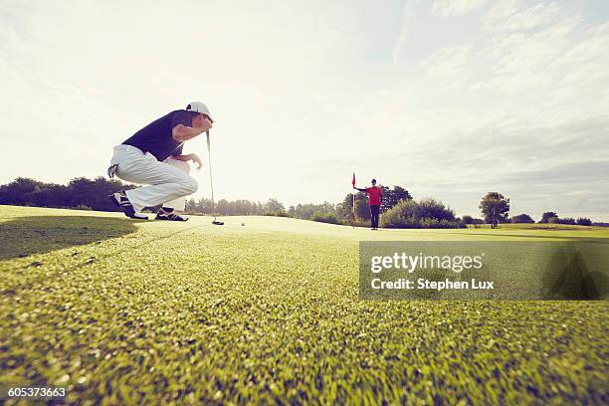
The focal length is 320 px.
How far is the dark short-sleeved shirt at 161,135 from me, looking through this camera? Roughly 9.4 feet
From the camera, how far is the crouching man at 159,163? Roughly 9.3 feet
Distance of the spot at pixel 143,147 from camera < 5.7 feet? No
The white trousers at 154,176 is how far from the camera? Roughly 9.4 feet
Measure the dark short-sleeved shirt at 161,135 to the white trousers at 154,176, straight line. Roughly 1.2 feet
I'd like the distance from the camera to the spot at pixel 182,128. Roughly 9.3 feet
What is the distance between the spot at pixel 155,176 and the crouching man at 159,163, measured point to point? Roughly 0.4 feet
